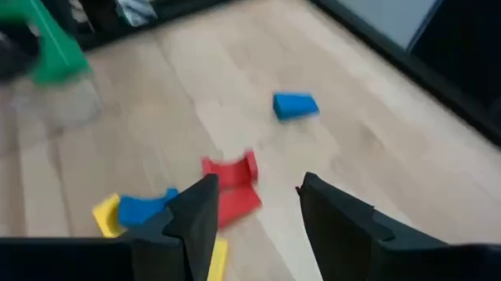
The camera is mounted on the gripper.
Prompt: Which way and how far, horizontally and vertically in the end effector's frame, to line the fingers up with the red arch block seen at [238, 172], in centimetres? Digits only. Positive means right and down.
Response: (-1.1, +9.6)

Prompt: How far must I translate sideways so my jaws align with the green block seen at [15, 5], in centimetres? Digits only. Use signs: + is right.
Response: -18.1

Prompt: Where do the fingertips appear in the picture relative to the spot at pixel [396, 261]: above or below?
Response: Above.

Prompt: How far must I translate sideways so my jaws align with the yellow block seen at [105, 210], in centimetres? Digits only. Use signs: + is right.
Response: -14.9

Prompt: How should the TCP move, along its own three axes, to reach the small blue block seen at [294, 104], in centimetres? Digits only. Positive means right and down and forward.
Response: (+6.3, +3.1, +25.4)

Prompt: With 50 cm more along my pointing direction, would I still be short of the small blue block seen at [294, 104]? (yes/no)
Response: No.

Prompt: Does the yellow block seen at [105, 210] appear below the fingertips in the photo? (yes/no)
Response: Yes.

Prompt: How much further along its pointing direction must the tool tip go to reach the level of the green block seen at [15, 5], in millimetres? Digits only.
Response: 129

